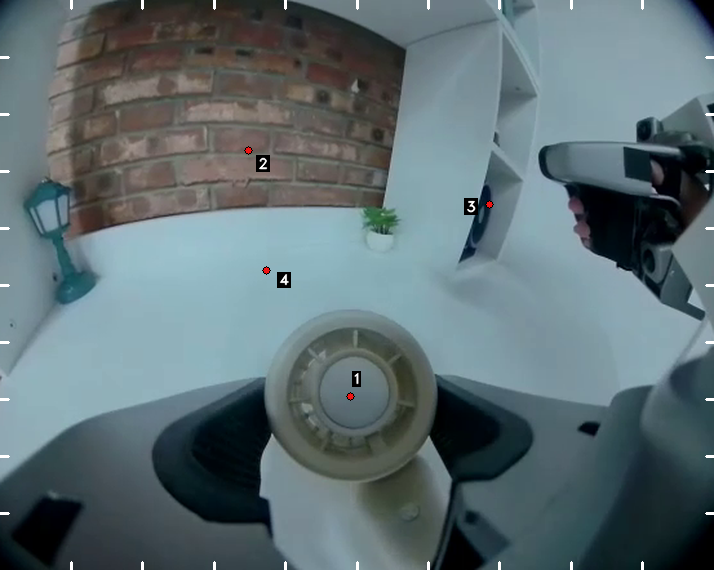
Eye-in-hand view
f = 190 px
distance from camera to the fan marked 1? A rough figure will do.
8 cm

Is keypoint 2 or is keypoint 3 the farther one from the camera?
Keypoint 3

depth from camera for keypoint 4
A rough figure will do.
30 cm

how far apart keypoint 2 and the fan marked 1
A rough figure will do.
47 cm

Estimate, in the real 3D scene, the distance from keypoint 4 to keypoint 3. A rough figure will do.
52 cm

